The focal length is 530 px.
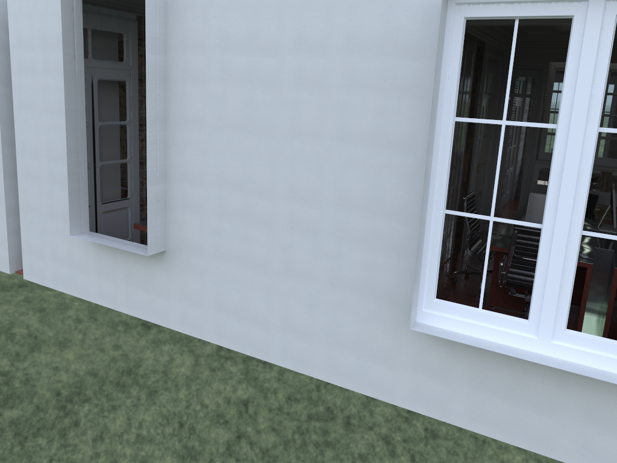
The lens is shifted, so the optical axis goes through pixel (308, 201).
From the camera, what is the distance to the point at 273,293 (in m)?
4.03

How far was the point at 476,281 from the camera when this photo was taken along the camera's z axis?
244 inches

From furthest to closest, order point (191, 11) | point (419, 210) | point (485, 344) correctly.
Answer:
point (191, 11), point (419, 210), point (485, 344)

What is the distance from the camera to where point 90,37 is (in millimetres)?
5444

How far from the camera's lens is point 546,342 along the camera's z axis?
299cm

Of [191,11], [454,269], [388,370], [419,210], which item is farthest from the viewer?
[454,269]

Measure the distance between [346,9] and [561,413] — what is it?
9.13ft

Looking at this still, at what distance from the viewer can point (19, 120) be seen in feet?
17.0

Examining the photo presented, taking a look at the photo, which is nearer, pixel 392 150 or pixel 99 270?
pixel 392 150

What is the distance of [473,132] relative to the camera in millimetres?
6982

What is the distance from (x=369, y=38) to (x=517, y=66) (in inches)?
215

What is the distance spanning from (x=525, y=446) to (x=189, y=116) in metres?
3.25

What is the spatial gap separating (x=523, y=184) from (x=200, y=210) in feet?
18.9

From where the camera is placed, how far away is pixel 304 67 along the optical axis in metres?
3.61

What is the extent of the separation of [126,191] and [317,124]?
715cm

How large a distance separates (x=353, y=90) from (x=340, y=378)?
2.04m

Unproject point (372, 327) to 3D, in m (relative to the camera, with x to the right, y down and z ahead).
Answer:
(0.44, 0.86, 3.66)

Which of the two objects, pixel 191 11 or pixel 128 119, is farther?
pixel 128 119

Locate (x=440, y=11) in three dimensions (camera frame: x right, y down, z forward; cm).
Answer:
(77, -111, 312)

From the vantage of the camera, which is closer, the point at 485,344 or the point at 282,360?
the point at 485,344

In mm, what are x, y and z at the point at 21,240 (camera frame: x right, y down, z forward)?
(-2952, 397, 5485)

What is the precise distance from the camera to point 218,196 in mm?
4140

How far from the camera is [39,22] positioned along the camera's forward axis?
4.83 m
